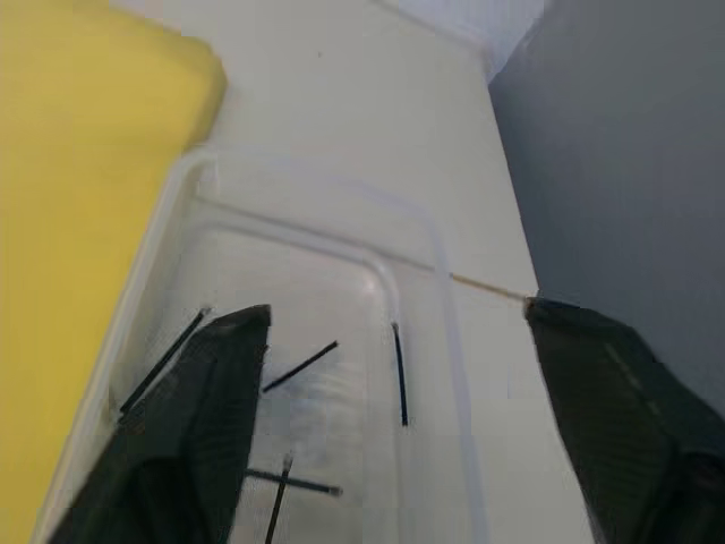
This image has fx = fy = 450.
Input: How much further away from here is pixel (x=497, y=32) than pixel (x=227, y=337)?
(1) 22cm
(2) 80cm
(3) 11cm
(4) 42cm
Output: (4) 42cm
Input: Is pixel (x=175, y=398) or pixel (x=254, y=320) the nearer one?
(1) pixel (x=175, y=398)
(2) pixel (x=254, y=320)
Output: (1) pixel (x=175, y=398)
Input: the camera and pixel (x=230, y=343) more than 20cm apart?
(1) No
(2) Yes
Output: (1) No
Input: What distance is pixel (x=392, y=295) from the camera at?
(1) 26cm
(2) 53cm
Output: (1) 26cm
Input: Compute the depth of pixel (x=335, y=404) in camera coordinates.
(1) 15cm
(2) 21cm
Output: (2) 21cm
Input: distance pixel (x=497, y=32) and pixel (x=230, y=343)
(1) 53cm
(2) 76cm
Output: (1) 53cm
